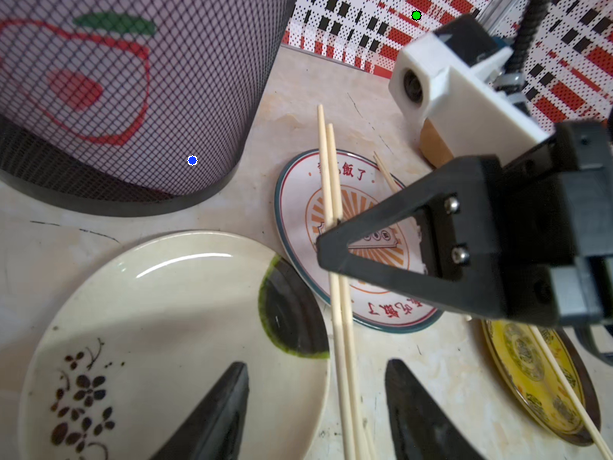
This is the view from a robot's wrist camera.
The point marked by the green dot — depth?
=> The z-distance from the camera to the point marked by the green dot is 55.9 centimeters.
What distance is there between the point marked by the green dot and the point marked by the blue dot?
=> A straight line from the point marked by the green dot to the point marked by the blue dot would be 63.6 centimeters long.
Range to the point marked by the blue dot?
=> The point marked by the blue dot sits 18.6 centimeters from the camera.
